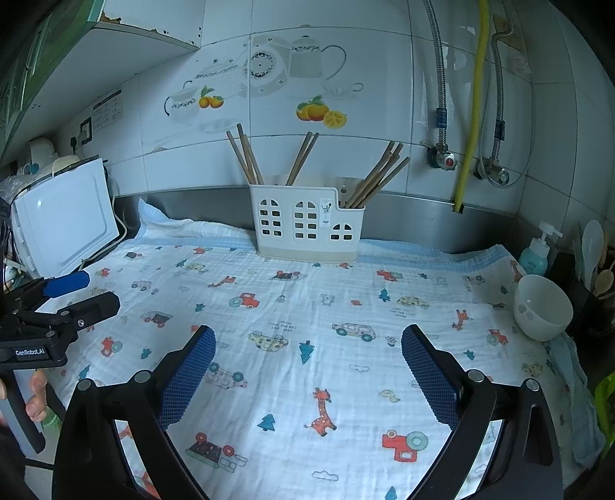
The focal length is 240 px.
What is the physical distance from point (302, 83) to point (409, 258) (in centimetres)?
41.0

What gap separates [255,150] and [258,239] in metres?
0.195

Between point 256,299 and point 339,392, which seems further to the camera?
point 256,299

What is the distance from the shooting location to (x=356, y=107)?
38.0 centimetres

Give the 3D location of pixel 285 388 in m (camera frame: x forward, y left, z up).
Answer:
(0.220, 0.022, -0.131)

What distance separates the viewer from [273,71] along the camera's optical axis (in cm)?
35.7

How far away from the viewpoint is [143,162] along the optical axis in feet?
1.611

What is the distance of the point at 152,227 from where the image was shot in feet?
1.740

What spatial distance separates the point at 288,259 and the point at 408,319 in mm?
237

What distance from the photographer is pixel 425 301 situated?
13.05 inches

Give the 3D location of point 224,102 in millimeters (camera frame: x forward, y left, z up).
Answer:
(400, 176, 341)

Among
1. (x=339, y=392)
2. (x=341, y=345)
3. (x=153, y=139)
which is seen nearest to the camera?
(x=339, y=392)

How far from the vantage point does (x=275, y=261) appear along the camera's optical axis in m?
0.435

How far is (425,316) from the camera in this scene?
304 mm

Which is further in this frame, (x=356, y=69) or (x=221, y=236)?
(x=221, y=236)

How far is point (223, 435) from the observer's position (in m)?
0.168

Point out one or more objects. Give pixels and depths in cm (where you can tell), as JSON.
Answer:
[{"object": "white bowl", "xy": [542, 308]}, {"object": "white utensil holder", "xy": [303, 223], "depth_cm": 39.4}, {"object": "tiled wall", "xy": [346, 115], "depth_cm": 39.3}, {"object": "teal pump bottle", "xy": [536, 254]}]

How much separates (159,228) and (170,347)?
1.287ft
